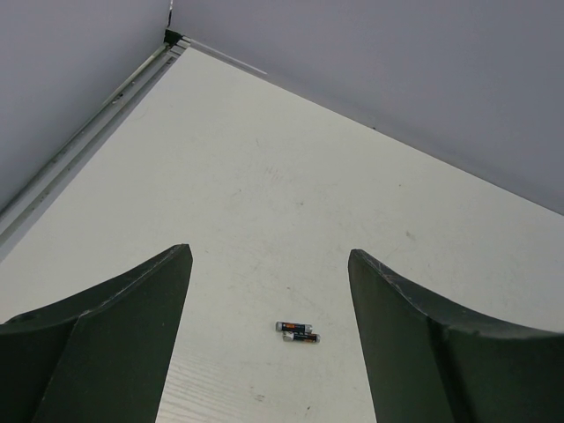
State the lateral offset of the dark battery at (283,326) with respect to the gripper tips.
right 0.007 meters
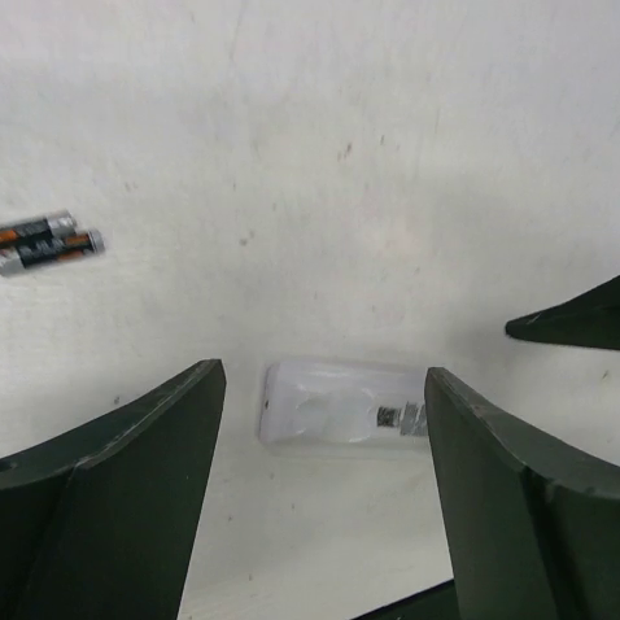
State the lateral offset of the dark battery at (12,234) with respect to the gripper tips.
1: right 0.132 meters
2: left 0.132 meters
2
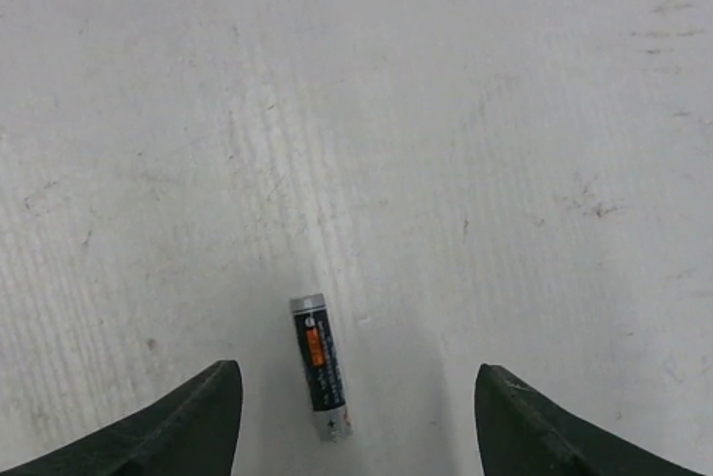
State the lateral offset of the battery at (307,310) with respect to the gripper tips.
left 0.014 meters
